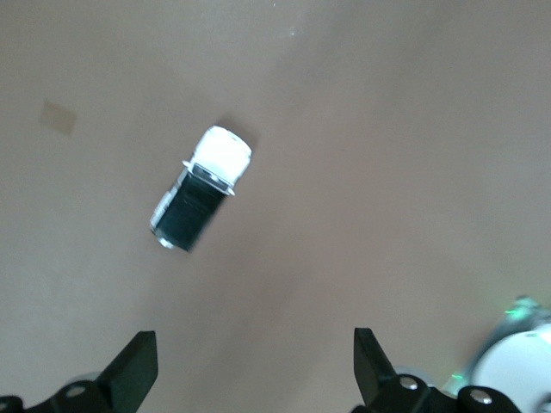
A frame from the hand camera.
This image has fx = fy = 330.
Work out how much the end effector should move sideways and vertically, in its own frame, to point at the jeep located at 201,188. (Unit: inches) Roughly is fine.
3 in to the left, then 3 in up

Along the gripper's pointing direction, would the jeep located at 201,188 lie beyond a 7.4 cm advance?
yes

